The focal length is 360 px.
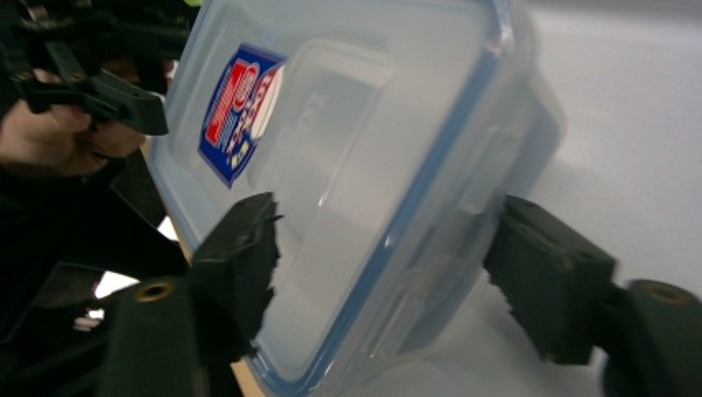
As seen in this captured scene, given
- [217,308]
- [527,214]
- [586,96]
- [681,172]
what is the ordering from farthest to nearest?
[586,96] > [681,172] > [527,214] > [217,308]

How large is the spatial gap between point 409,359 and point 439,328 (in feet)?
0.056

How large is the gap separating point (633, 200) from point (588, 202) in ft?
0.043

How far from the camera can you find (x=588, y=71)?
0.153 meters

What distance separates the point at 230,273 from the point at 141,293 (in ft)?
0.053

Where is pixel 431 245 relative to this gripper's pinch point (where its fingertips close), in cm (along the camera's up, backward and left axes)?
(-0.5, 2.1, -1.2)

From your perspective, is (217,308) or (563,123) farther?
(563,123)

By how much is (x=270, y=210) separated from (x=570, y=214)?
4.41 inches

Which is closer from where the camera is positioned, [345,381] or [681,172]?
[345,381]

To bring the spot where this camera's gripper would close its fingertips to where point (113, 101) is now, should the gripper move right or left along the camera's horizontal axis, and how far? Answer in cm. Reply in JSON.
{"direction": "left", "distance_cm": 13.1}

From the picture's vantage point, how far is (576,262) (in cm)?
6.7

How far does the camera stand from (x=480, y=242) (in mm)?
105

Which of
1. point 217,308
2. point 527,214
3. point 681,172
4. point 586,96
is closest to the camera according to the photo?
point 217,308

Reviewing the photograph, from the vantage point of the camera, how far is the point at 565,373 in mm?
117

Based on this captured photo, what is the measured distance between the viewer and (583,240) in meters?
0.075

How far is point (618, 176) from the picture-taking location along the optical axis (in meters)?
0.131

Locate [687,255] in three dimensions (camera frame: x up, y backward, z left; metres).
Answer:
(-0.018, -0.112, -0.106)

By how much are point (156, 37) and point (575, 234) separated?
26.9 centimetres

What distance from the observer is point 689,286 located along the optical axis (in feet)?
0.358

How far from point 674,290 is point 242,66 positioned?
0.192m

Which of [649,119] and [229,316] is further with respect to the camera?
[649,119]

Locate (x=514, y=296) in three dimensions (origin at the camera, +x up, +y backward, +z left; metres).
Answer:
(-0.024, -0.086, -0.039)

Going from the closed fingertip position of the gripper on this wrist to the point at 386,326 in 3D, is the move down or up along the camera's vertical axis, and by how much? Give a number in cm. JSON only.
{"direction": "down", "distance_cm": 2.8}

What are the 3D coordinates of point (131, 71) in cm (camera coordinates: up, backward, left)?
(9.0, -25.6, 15.7)

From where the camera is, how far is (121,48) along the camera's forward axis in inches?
9.51

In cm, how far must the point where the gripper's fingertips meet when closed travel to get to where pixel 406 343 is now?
4.3

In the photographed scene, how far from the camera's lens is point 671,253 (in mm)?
114
